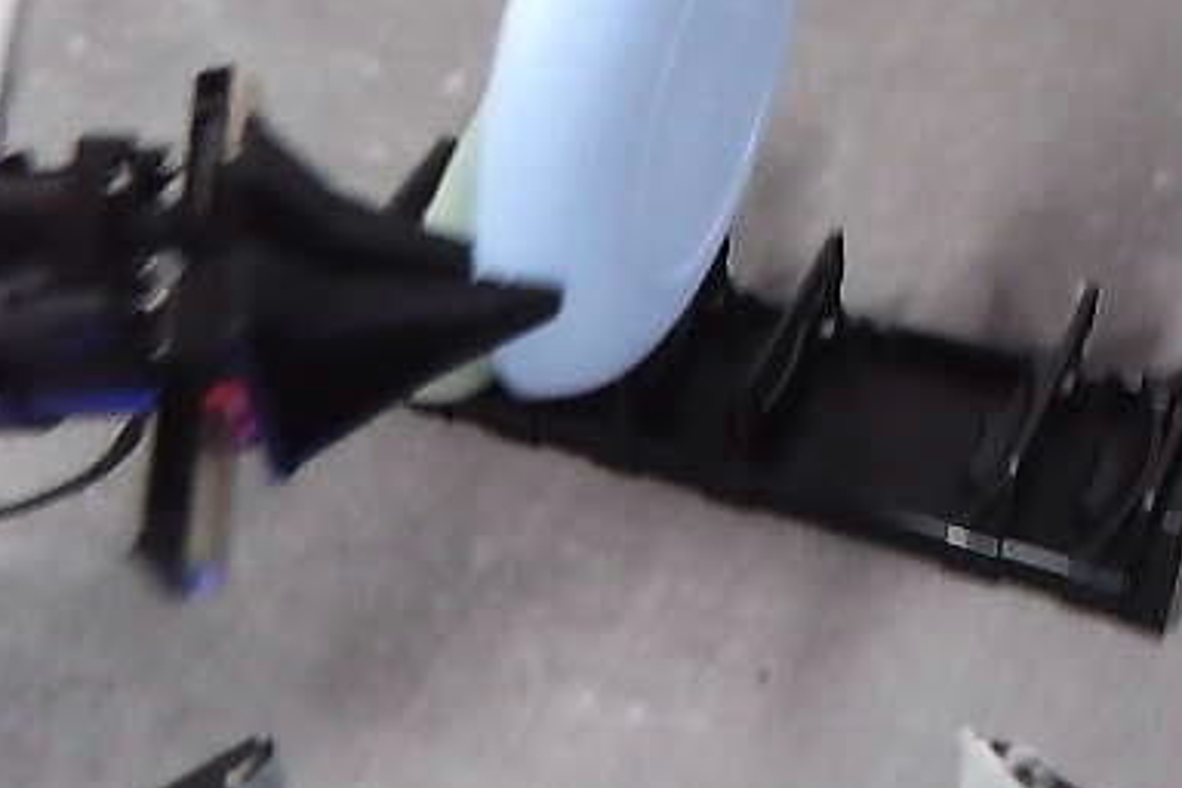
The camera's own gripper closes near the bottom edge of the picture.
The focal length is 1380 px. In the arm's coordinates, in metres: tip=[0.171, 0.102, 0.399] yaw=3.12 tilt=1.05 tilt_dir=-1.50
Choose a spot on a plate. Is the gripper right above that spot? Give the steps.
Plate: pixel (641, 66)
Where the gripper would land: below the image
Gap right in the image: about -0.019 m
Gap up in the image: about 0.267 m
Image right, in the arm's axes = (cos(yaw), sin(yaw)) = (cos(3.12), sin(3.12)) = (-1.000, 0.022)
Image up, in the arm's axes = (-sin(yaw), cos(yaw)) = (-0.022, -1.000)
Move = gap right * image right + gap up * image up = -0.019 * (-1.000, 0.022) + 0.267 * (-0.022, -1.000) = (0.013, -0.267) m
Target = tip + move = (0.171, 0.102) + (0.013, -0.267) = (0.184, -0.165) m
Length of the move = sqrt(0.013^2 + (-0.267)^2) = 0.267 m
Lined up (within 0.02 m)? 0.267 >= 0.02, so no
